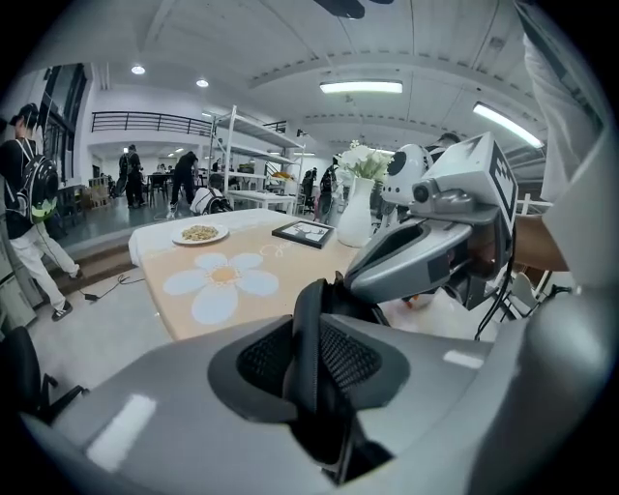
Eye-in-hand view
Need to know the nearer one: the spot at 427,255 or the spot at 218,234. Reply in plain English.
It looks like the spot at 427,255 is nearer.
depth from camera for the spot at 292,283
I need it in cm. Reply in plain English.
I'd say 23.8 centimetres.
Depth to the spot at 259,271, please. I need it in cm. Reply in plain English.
Looks like 25.4 centimetres.
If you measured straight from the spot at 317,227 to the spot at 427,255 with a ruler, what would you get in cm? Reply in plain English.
47.5 centimetres or so.
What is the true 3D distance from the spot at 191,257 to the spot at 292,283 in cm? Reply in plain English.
Around 21.0 centimetres.
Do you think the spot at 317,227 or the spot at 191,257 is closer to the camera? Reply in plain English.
the spot at 191,257
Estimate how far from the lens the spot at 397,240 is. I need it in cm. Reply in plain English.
Roughly 13.6 centimetres from the viewpoint.
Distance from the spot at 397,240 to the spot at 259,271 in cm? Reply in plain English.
Approximately 22.0 centimetres.
